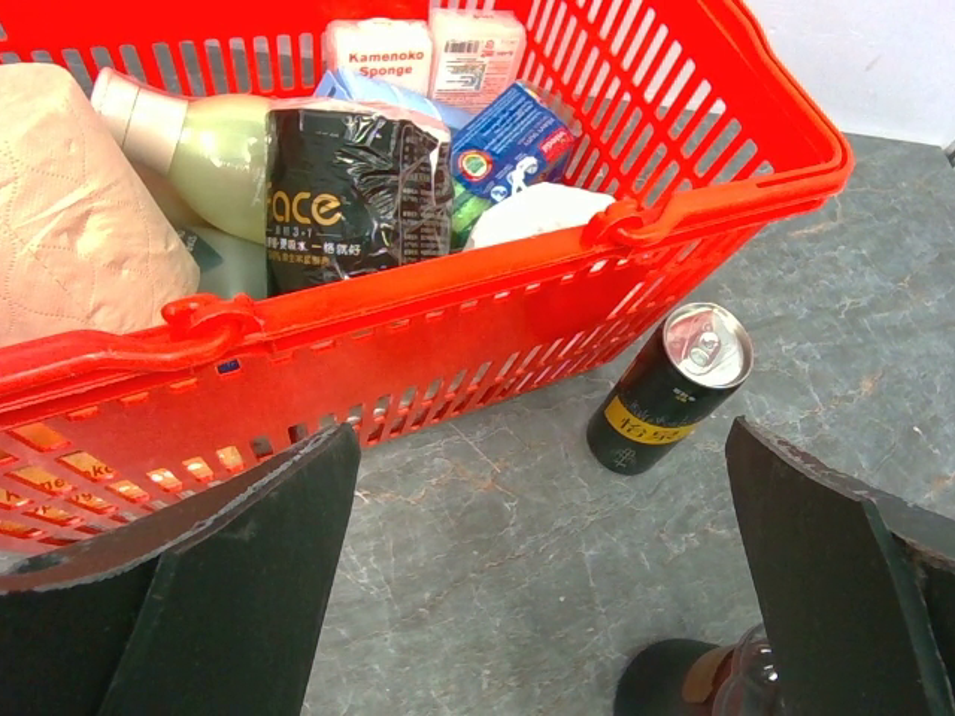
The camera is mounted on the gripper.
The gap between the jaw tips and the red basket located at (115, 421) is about 17 cm.
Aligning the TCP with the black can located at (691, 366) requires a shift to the right.
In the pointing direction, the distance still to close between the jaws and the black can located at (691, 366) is 14 cm.
